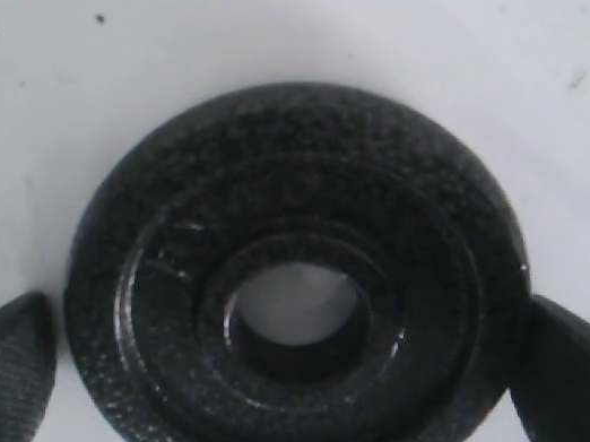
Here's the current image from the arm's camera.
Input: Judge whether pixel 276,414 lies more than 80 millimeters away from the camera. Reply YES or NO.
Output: YES
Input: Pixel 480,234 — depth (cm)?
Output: around 10.5 centimeters
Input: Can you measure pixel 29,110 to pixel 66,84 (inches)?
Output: around 0.3 inches
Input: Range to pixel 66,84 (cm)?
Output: around 9.8 centimeters
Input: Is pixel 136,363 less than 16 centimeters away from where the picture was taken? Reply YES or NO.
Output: YES
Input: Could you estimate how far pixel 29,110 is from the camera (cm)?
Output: around 9.9 centimeters
